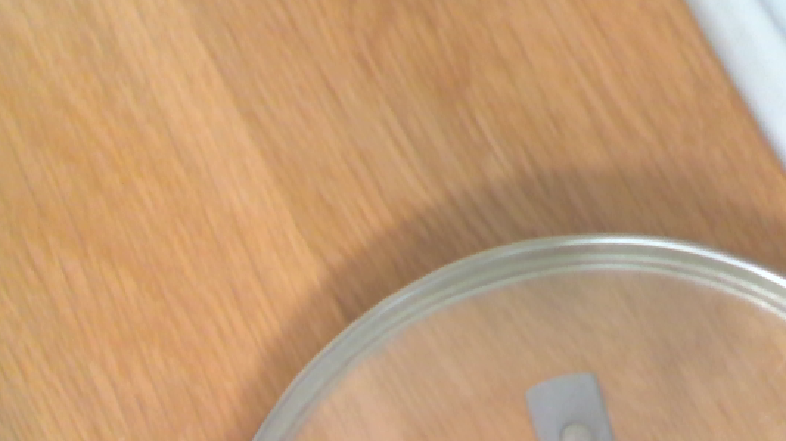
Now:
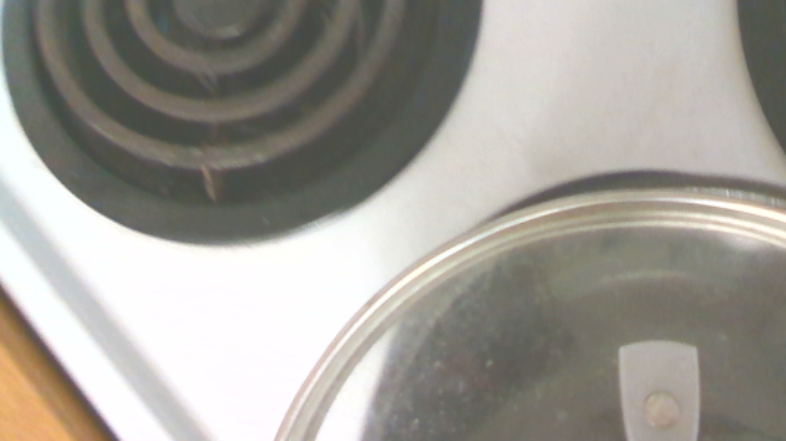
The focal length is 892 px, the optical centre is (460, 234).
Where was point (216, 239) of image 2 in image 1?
out of view
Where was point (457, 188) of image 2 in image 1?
out of view
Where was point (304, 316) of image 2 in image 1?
out of view
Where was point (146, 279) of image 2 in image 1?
out of view
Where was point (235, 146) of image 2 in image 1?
out of view
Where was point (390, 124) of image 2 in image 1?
out of view
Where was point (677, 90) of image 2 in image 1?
out of view
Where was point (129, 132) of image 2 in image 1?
out of view
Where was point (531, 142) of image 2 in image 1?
out of view
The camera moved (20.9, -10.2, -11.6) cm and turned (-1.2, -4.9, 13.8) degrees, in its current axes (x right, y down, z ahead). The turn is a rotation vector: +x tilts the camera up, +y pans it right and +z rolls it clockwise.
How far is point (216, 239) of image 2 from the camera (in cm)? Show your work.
Match in image 1: out of view, so can't triangulate
Depth by eye ≈ 32.2 cm
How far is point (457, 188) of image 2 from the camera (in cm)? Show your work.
Match in image 1: out of view, so can't triangulate
Depth by eye ≈ 32.0 cm
